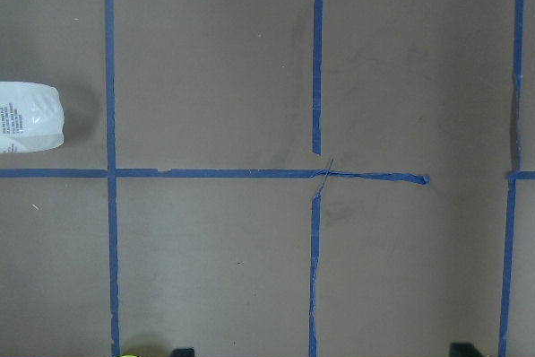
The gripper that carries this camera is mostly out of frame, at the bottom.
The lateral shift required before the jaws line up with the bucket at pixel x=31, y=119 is 10.8 inches to the left.
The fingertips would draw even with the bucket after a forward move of 10.7 inches.
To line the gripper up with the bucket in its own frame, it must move 4.6 inches up.
